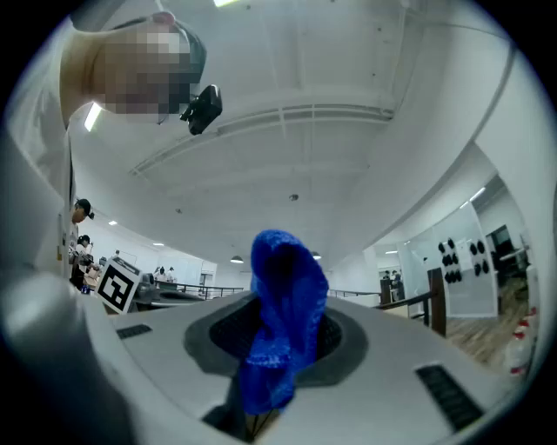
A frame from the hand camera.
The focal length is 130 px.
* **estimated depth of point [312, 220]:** 174 inches.
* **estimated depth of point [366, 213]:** 109 inches.
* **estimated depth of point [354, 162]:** 99 inches.
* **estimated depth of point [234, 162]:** 102 inches.
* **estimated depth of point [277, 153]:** 96 inches.
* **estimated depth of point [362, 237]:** 122 inches.
